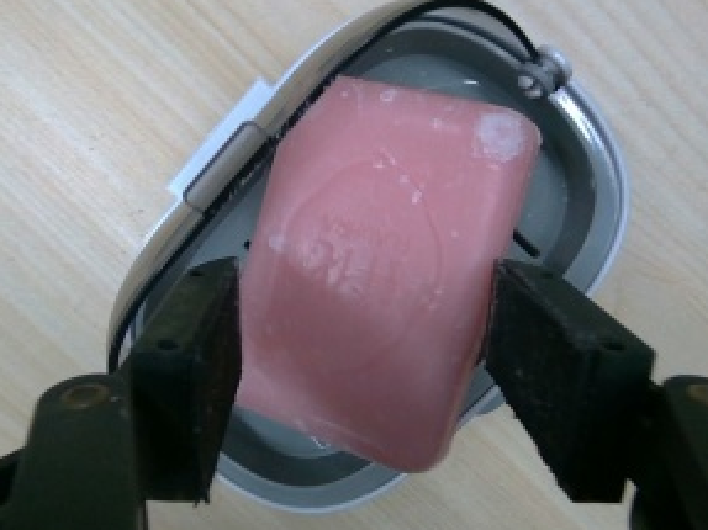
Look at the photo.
The distance between the lens and the spot at [699, 403] is 7.0 cm.
Along the camera's viewing axis, the spot at [104, 247] is 17.5 cm out.
The vector from the spot at [546, 252] to the spot at [590, 149] has a length of 3.5 cm.
Looking through the camera, the spot at [590, 149] is about 16.1 cm away.
